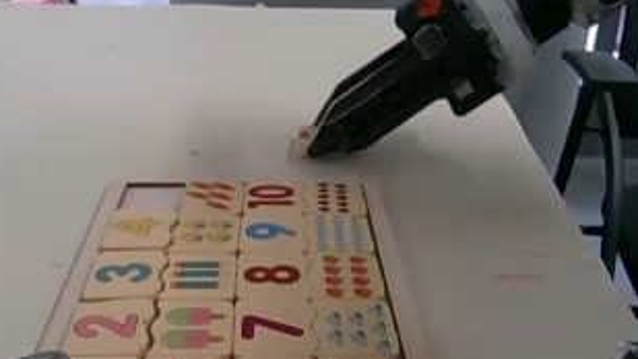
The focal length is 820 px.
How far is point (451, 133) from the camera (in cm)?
46.4
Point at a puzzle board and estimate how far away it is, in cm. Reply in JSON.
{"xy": [234, 320], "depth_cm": 28.5}
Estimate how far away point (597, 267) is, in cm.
33.1
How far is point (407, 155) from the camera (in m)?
0.432
